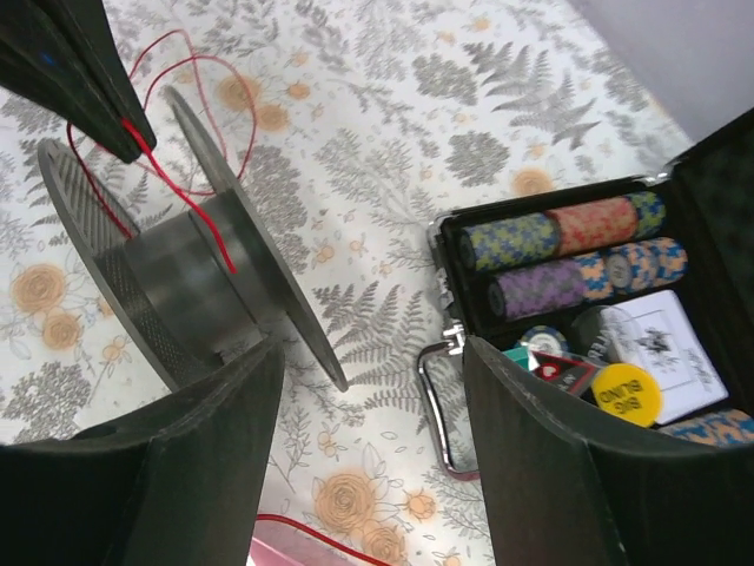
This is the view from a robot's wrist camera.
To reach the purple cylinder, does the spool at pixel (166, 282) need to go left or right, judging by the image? right
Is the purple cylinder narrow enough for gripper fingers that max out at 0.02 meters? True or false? False.
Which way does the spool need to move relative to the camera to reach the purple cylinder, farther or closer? farther
